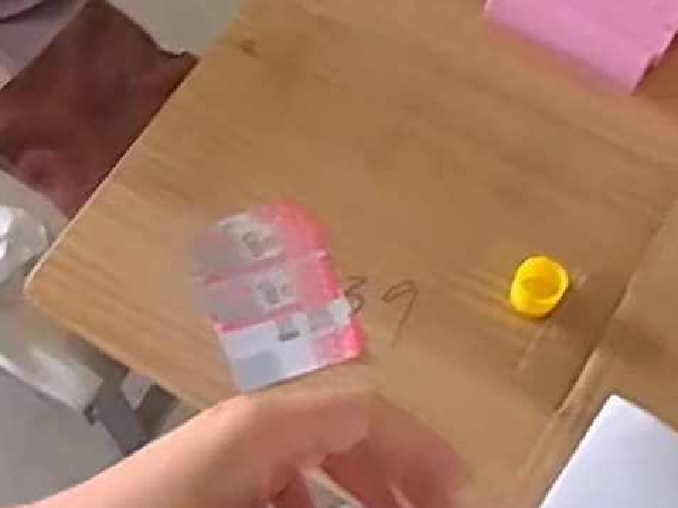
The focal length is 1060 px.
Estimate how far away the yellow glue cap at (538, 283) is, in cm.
67.0
